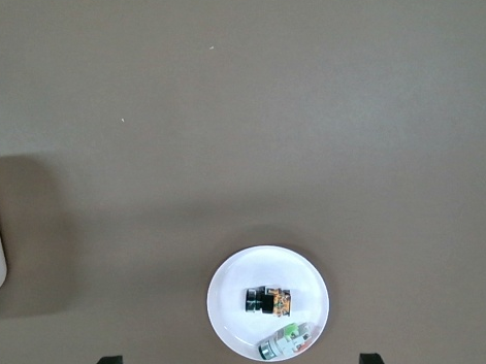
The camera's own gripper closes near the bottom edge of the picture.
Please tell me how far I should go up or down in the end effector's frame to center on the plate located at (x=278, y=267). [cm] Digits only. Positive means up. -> -6.7
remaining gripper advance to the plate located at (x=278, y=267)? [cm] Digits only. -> 43.6
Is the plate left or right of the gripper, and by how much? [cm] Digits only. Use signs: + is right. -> 3.1
